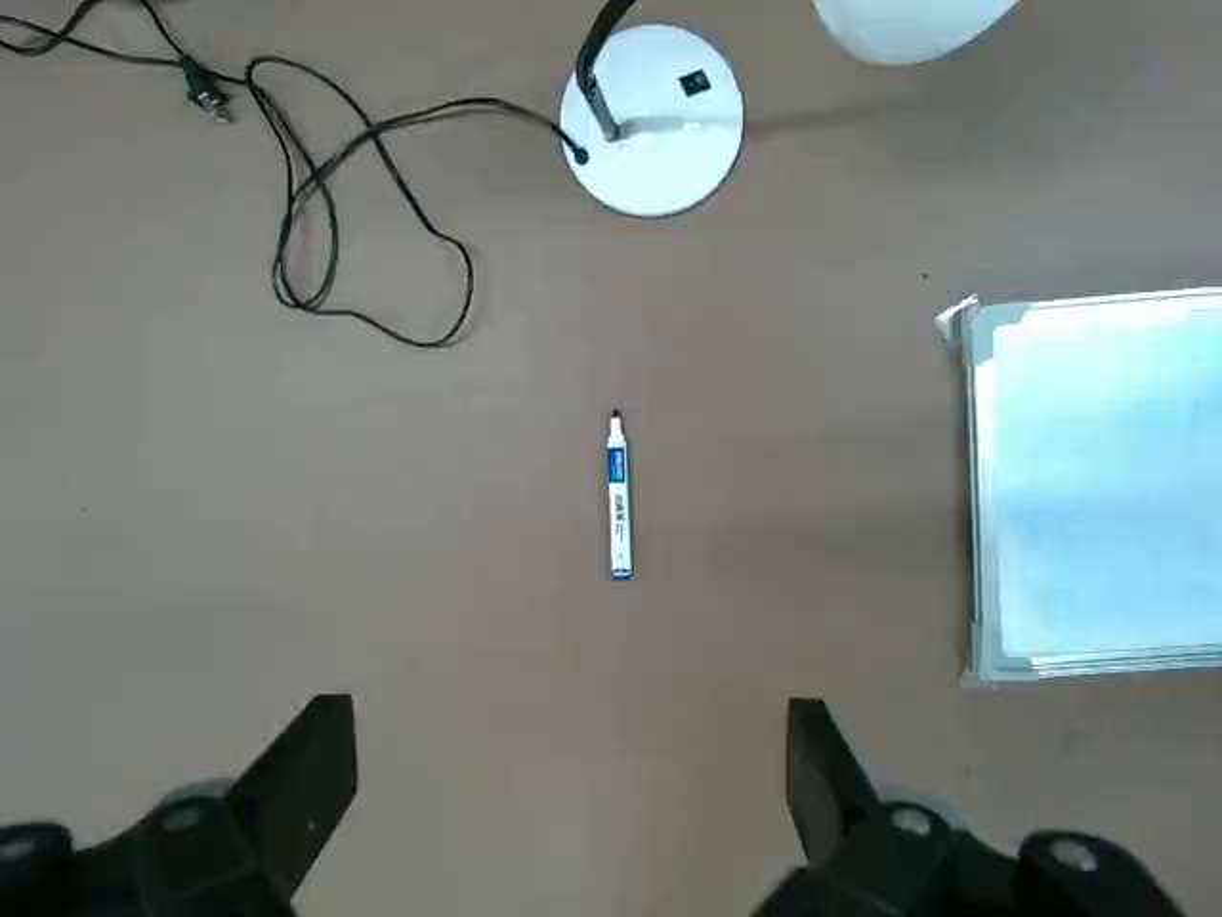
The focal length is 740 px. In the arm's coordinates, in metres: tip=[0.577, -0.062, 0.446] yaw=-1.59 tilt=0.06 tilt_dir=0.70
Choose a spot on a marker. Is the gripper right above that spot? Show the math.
Marker: at (617, 447)
Where the gripper would land: (634, 486)
Gap right in the picture ~ -0.014 m
Gap up in the picture ~ 0.032 m
Picture right, in the arm's axes = (cos(yaw), sin(yaw)) = (cos(-1.59), sin(-1.59)) = (-0.019, -1.000)
Picture up, in the arm's axes = (-sin(yaw), cos(yaw)) = (1.000, -0.019)
Move = gap right * picture right + gap up * picture up = -0.014 * (-0.019, -1.000) + 0.032 * (1.000, -0.019) = (0.032, 0.013) m
New position = tip + move = (0.577, -0.062) + (0.032, 0.013) = (0.609, -0.049) m
Length of the move = sqrt(0.032**2 + 0.013**2) = 0.035 m
Lined up (within 0.02 m)? 0.035 >= 0.02, so no
